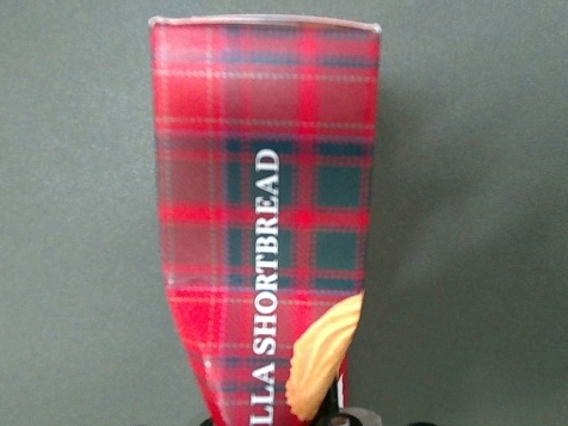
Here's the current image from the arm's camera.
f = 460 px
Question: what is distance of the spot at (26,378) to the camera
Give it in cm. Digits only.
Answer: 21.4

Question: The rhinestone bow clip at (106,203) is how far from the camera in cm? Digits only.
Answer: no rhinestone bow clip in view

